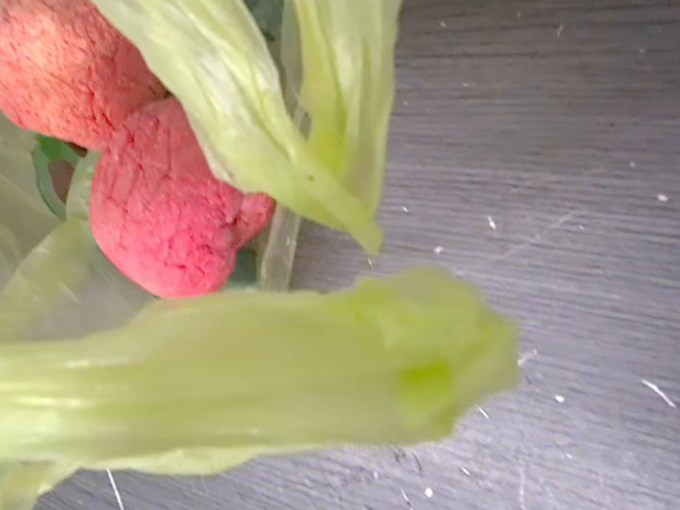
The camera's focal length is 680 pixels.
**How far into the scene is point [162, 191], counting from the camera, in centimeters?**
Somewhere near 17.2 centimeters.

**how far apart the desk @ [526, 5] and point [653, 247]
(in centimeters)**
7.1 centimeters

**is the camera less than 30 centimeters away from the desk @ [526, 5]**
Yes

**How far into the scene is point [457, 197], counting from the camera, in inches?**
Somewhere near 8.5 inches.

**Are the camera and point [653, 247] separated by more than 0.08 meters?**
Yes

